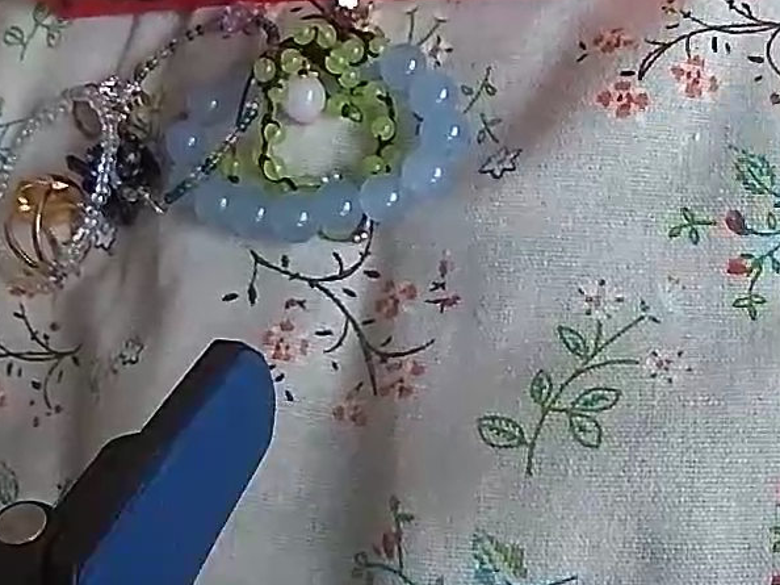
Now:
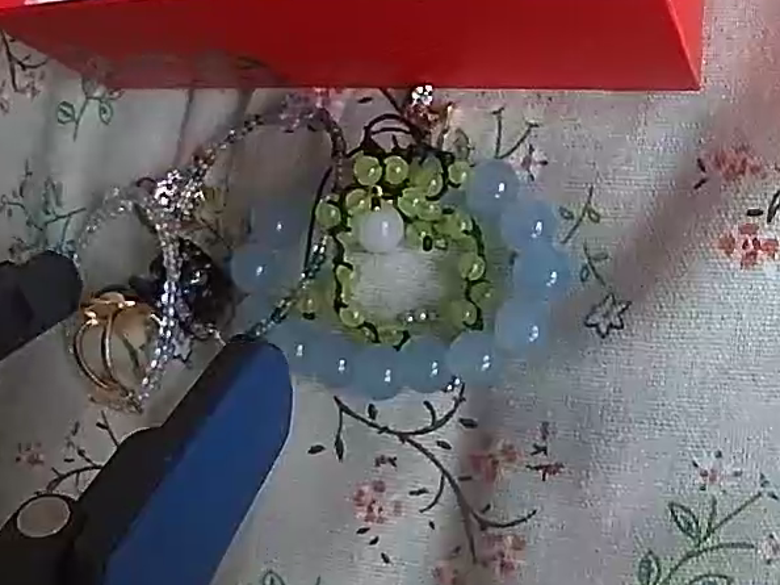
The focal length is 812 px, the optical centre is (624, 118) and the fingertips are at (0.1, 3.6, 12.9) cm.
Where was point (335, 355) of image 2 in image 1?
[255, 205]
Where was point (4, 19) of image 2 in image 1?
out of view
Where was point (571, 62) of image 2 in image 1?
out of view
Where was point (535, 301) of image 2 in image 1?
[437, 152]
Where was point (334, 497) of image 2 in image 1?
[244, 339]
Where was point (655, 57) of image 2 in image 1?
out of view
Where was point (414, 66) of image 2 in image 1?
out of view
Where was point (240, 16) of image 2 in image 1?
out of view
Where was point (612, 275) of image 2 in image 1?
[505, 134]
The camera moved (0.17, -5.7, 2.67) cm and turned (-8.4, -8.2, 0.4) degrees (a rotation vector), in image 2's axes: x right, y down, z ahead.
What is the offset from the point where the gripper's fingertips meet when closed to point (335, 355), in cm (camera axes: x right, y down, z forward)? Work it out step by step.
Match in image 1: (255, 205)
Lens distortion: significant, but it mostly cancels in the depth
Without the rotation = (255, 205) rotated by (8.4, 8.2, -0.4) degrees = (389, 86)
Shift in y = 86 − 355 = -269 px
Pixels from centre = 86 − 118 = -32 px
Depth = (focal length × move down − pixels from centre × move ahead) ÷ shift = (812 × (-5.7) − (-32) × 2.67) ÷ (-269) = (-4628.4 − (-85.44)) ÷ (-269) = -4542.96 ÷ (-269) = 16.9 cm
Right of the camera ≈ -6.5 cm
Down from the camera ≈ 5.3 cm
From the fingertips = (right, down, depth) − fingertips = (-6.5, 5.3, 16.9) − (0.1, 3.6, 12.9) = (-6.6, 1.7, 4.0) cm
Is that point where the fingertips would close? no
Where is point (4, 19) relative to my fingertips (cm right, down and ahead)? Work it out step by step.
Match in image 1: out of view, so can't triangulate
Depth ≈ 16.1 cm
Right of the camera ≈ -15.8 cm
Down from the camera ≈ -2.5 cm
From the fingertips = (right, down, depth) − fingertips = (-15.8, -2.5, 16.1) − (0.1, 3.6, 12.9) = (-15.9, -6.1, 3.2) cm
Is that point where the fingertips would close? no
